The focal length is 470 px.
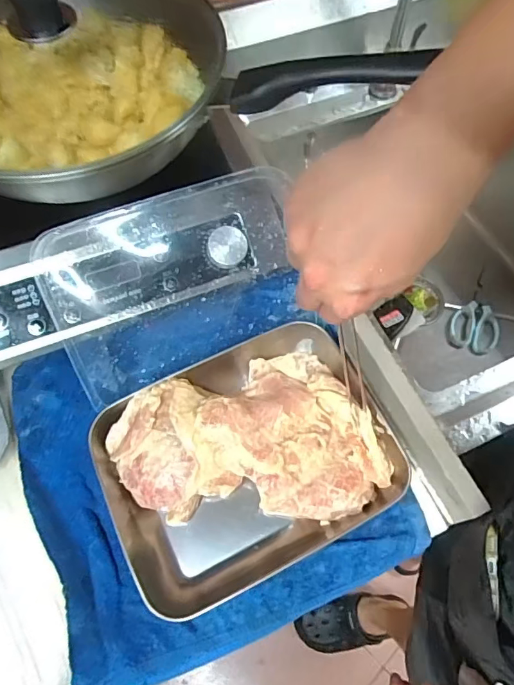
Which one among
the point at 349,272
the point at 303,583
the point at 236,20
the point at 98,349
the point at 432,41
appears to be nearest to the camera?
the point at 349,272

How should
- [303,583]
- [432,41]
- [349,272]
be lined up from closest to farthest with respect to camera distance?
[349,272] < [303,583] < [432,41]

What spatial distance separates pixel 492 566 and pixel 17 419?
45.8 cm

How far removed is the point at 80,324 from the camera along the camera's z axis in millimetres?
454

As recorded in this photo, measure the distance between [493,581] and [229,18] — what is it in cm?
71.4

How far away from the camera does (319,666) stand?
1089mm

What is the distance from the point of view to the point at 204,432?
1.393ft

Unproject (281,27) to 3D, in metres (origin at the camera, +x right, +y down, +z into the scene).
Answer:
(0.034, -0.448, 0.666)

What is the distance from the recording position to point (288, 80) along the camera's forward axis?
0.396 m

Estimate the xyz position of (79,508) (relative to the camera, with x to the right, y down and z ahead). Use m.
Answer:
(-0.168, 0.157, 0.442)

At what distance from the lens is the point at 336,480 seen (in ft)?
1.399

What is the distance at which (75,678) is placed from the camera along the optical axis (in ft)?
1.267

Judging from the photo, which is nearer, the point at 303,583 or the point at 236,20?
the point at 303,583

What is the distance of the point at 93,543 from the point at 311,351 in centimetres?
28.3

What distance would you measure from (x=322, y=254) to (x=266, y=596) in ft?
1.024

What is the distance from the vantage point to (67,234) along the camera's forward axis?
43.1 cm

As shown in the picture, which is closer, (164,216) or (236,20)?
(164,216)

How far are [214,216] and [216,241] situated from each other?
0.023 m

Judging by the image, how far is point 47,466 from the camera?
1.510 feet

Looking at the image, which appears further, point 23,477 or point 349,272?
point 23,477

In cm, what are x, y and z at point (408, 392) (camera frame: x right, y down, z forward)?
(14.7, 4.9, 45.1)

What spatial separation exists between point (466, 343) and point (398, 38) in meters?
0.513

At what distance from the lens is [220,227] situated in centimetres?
45.2
